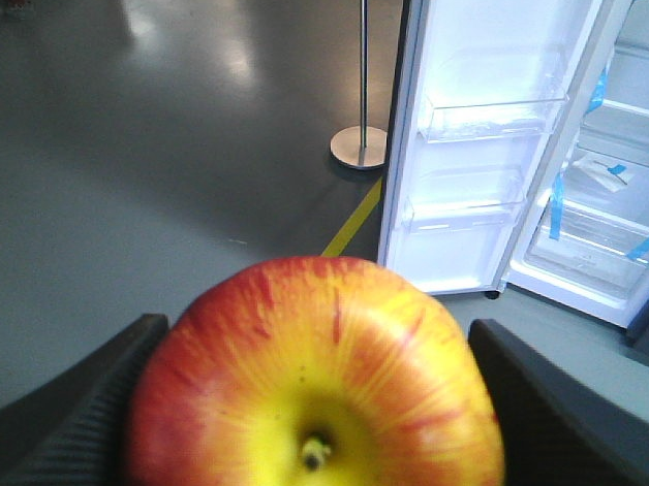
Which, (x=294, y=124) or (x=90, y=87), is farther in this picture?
(x=90, y=87)

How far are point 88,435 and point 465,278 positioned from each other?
1.50m

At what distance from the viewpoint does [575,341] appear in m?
1.48

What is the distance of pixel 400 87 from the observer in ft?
3.26

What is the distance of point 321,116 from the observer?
2.29 m

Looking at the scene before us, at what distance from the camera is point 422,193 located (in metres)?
1.20

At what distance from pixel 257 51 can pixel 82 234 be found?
1.46 meters

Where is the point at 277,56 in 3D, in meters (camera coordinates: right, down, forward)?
(-0.250, -0.996, 2.681)

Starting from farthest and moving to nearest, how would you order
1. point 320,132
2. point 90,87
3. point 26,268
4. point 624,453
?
point 90,87
point 320,132
point 26,268
point 624,453

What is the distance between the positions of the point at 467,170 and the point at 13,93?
2291mm

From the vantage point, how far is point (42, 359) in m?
1.46

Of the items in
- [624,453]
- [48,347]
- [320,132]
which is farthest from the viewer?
[320,132]

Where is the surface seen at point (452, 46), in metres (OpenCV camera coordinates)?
(0.236, -0.365, 0.939)

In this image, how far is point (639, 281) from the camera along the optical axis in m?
1.39

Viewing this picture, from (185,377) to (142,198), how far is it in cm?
195.3

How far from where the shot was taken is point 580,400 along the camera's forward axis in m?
0.08

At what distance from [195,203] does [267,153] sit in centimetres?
39.1

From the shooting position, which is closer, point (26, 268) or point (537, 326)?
point (537, 326)

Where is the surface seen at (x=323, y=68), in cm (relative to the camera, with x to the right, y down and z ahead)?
(-0.3, -89.7, 258.9)

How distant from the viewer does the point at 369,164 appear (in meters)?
1.99

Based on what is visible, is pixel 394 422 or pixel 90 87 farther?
pixel 90 87

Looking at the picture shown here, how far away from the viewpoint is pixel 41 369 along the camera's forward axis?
1433 mm

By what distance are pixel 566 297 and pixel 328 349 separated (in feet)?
5.29
